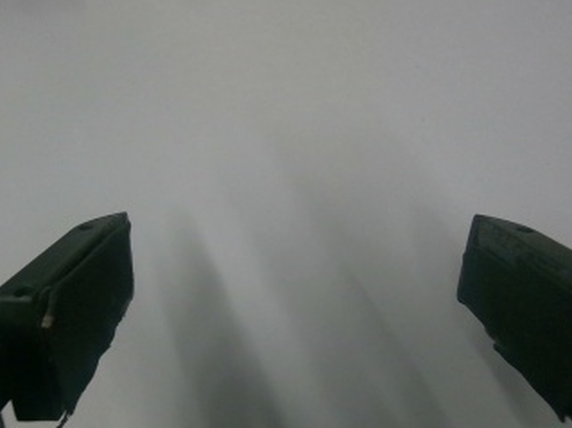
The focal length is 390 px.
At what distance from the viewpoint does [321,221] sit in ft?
0.48

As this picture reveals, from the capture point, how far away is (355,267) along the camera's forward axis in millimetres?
138

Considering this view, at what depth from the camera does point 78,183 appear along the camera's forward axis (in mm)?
155

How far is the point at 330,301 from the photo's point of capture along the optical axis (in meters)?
0.13

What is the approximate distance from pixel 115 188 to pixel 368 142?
0.11m

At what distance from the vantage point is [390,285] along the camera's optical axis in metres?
0.14

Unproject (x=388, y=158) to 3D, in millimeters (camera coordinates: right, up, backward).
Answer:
(41, 23, -161)

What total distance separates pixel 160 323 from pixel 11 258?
0.07m

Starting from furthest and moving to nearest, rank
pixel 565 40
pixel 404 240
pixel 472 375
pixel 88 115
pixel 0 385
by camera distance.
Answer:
pixel 565 40 → pixel 88 115 → pixel 404 240 → pixel 472 375 → pixel 0 385

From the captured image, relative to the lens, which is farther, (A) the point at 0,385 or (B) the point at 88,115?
(B) the point at 88,115

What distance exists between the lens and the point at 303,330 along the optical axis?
0.417 feet

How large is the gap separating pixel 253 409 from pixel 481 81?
0.17 meters

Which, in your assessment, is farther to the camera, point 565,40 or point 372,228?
point 565,40

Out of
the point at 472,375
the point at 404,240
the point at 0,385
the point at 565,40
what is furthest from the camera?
the point at 565,40

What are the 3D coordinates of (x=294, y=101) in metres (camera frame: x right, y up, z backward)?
(0.004, 0.051, -0.177)

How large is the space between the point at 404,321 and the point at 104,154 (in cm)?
13.5

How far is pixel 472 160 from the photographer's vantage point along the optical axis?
161mm

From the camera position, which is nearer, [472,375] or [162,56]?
[472,375]

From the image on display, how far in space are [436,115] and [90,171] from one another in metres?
0.15

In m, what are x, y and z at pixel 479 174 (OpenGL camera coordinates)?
(0.075, 0.015, -0.158)

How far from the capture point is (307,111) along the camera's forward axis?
0.570 ft

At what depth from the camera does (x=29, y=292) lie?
0.190 ft

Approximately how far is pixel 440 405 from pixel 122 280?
0.318 ft
